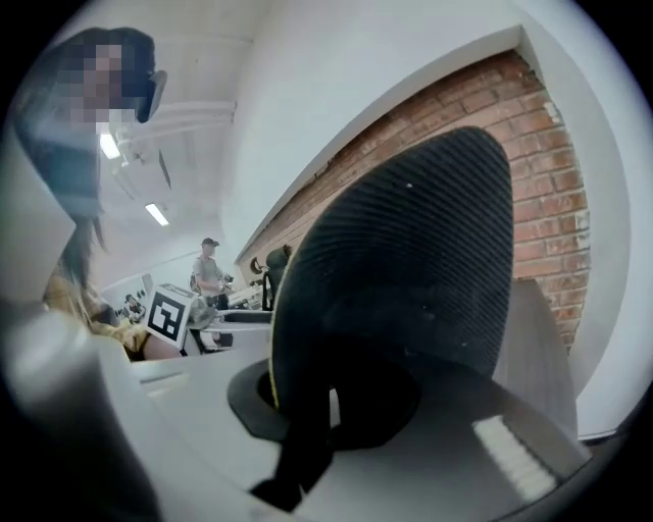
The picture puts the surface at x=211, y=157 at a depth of 2.009 metres.
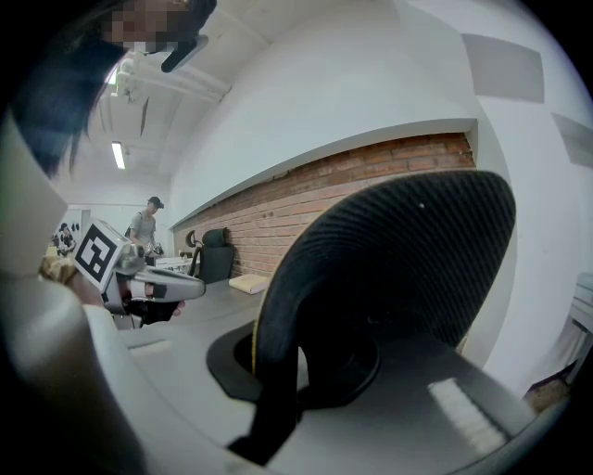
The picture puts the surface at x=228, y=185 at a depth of 0.972 metres.
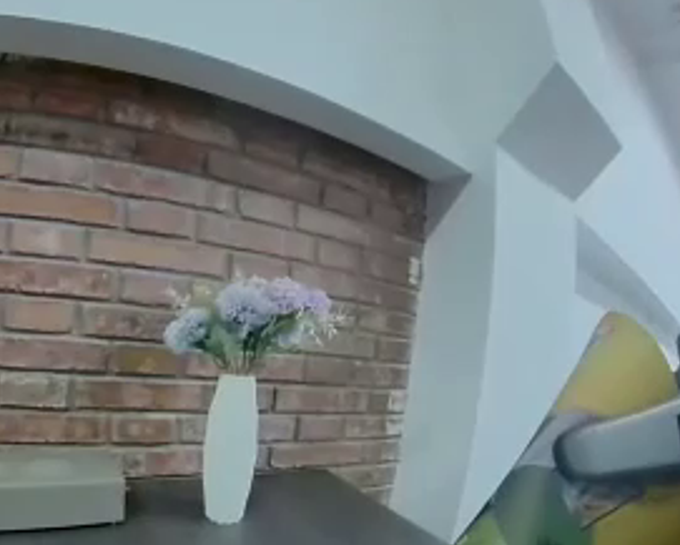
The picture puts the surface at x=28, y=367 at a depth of 0.433 metres.
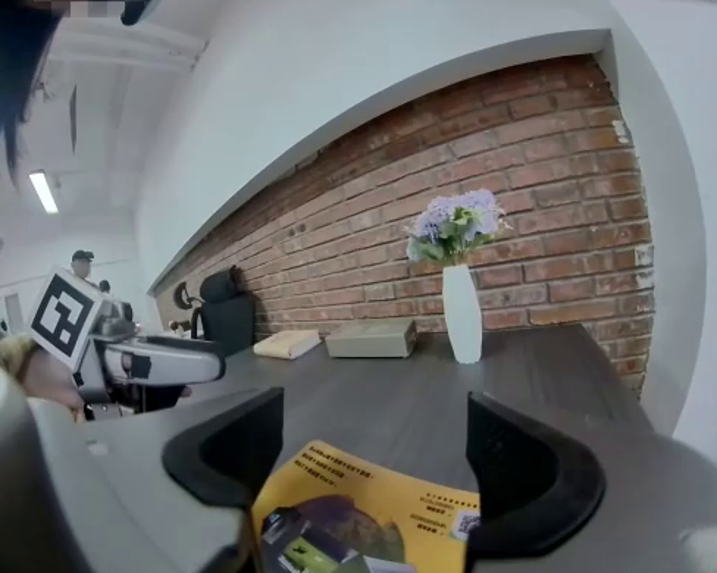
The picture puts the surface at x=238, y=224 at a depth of 1.116 metres.
